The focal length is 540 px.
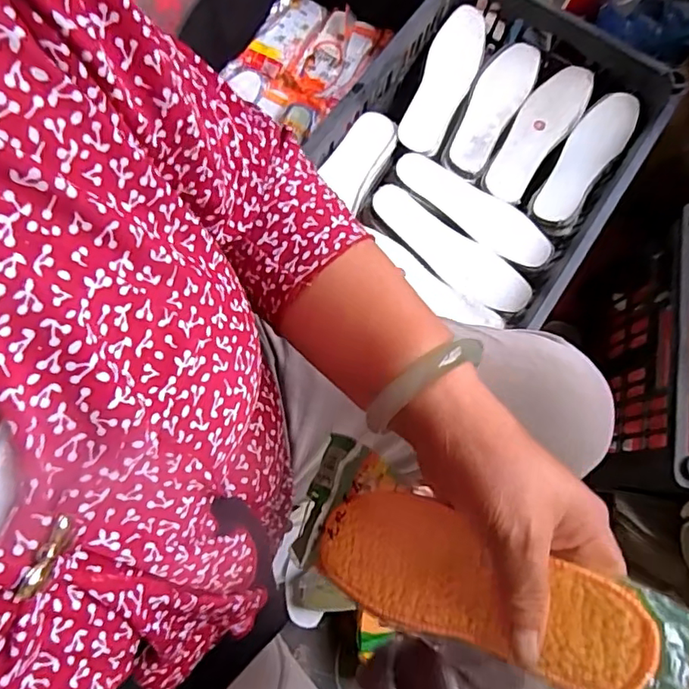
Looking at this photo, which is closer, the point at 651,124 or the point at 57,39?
the point at 57,39

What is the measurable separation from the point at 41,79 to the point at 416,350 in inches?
7.88

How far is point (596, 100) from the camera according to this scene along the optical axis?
31.56 inches

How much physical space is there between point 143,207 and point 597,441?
1.151ft

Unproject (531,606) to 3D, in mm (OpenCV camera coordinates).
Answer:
(82, 116, 247)

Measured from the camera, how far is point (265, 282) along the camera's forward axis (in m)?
0.317

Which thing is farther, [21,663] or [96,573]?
[96,573]

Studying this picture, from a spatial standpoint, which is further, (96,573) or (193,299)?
(193,299)

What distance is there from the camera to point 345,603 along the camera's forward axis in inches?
27.61

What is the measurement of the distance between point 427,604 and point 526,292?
1.629ft

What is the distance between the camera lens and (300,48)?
0.981 meters

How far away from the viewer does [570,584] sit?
0.256 m

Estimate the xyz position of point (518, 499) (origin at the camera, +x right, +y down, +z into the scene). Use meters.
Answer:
(0.076, 0.069, 0.247)

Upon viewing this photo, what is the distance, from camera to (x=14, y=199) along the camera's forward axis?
170 mm

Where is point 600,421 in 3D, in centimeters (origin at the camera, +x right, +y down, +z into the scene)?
(18.4, 5.6, 41.1)

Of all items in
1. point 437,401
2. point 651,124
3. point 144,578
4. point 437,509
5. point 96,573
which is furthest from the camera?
point 651,124

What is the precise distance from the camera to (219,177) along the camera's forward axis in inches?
10.65

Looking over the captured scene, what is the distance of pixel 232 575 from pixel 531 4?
2.720 ft

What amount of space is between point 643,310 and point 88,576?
2.502 feet

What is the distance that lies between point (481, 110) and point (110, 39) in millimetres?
663

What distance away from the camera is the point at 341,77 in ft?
3.205

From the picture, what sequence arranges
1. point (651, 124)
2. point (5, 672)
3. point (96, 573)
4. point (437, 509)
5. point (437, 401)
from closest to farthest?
1. point (5, 672)
2. point (96, 573)
3. point (437, 401)
4. point (437, 509)
5. point (651, 124)

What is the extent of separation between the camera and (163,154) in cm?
23.8
